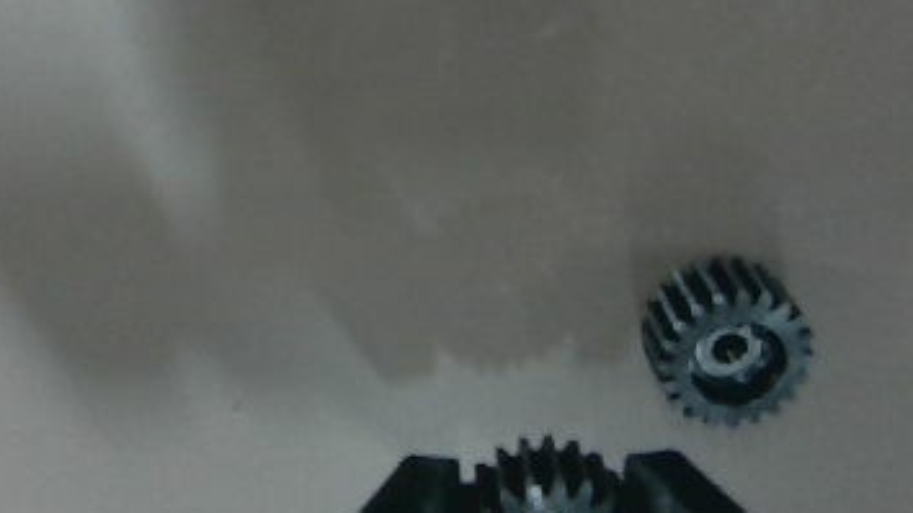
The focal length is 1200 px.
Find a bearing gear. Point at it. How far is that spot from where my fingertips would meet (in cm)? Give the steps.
Where the fingertips would meet: pixel (538, 508), depth ≈ 16.0 cm
Bearing gear: pixel (728, 338), depth ≈ 16.6 cm
Forward = object depth - fingertip depth = 16.6 - 16.0 = 0.6 cm
Right of the fingertips ≈ 2.7 cm
Down from the fingertips ≈ -2.1 cm
Total distance = sqrt(forward^2 + right^2 + down^2) = sqrt(0.6^2 + 2.7^2 + (-2.1)^2) = 3.5 cm
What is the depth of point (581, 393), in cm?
17.4
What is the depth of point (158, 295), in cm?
16.3
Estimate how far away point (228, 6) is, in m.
0.151
